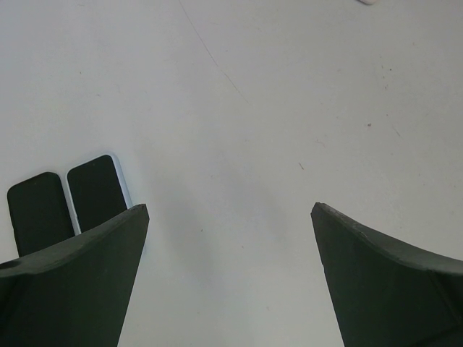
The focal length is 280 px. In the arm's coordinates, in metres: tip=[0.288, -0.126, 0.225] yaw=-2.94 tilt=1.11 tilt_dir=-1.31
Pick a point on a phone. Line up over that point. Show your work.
Phone: pixel (39, 212)
Where the gripper would land: (251, 226)
Gap right in the image ≈ -0.284 m
Gap up in the image ≈ 0.020 m
Image right, in the arm's axes = (cos(yaw), sin(yaw)) = (cos(-2.94), sin(-2.94)) = (-0.980, -0.200)
Image up, in the arm's axes = (-sin(yaw), cos(yaw)) = (0.200, -0.980)
Move = gap right × image right + gap up × image up = -0.284 × (-0.980, -0.200) + 0.020 × (0.200, -0.980) = (0.282, 0.037) m
Goal = tip + move = (0.288, -0.126) + (0.282, 0.037) = (0.570, -0.089) m
Distance to move = √(0.282² + 0.037²) = 0.284 m
Lined up before moving (within 0.02 m)? 0.284 ≥ 0.02, so no
